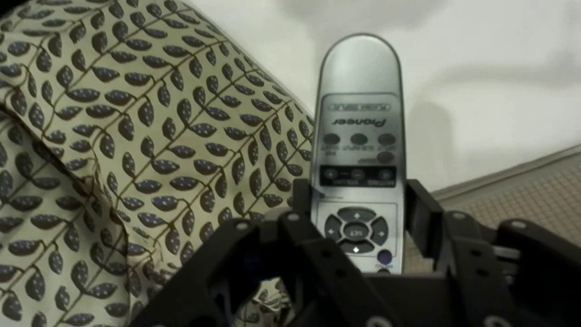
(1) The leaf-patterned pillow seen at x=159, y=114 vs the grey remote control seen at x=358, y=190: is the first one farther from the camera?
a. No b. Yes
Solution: b
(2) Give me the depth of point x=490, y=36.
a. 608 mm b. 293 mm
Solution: b
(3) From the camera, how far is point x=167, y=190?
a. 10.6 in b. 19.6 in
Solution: a
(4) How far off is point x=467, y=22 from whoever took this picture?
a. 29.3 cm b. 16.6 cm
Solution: a
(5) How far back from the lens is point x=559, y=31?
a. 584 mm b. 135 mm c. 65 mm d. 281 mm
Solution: d
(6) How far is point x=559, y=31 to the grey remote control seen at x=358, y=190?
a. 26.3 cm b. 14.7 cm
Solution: a
